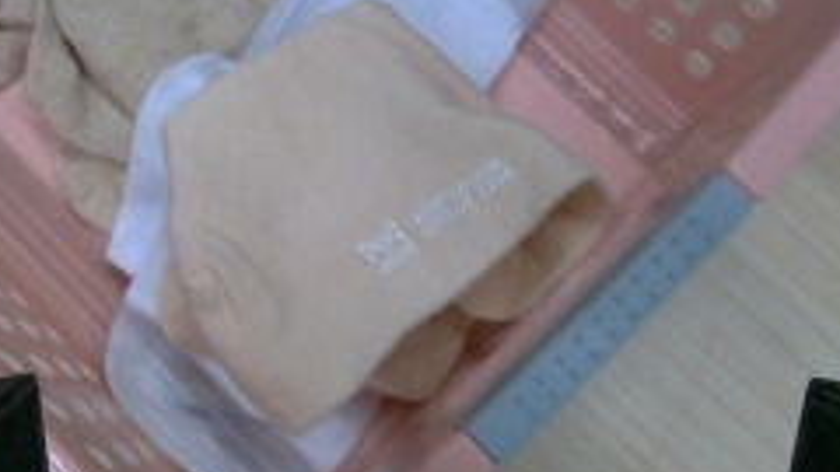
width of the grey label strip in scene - 1.2cm.
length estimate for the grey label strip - 7.7cm.
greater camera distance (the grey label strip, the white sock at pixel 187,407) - The white sock.
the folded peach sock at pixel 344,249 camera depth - 19.9cm.
